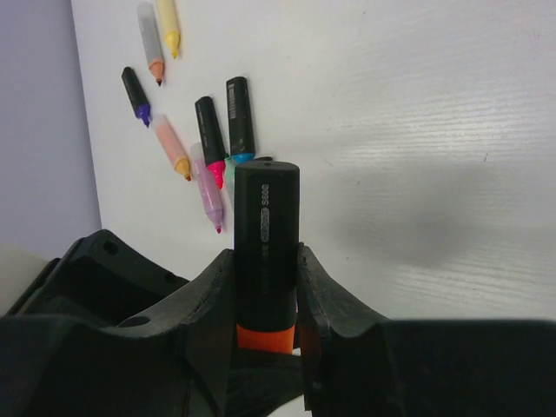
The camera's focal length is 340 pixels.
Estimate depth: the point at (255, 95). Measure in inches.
12.5 in.
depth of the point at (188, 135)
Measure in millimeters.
406 mm.
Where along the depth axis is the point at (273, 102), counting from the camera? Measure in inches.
12.0 in.
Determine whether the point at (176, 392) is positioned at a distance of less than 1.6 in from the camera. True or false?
False.
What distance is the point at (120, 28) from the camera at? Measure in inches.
19.1 in.
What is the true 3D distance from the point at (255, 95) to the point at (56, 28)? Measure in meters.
0.517 m.
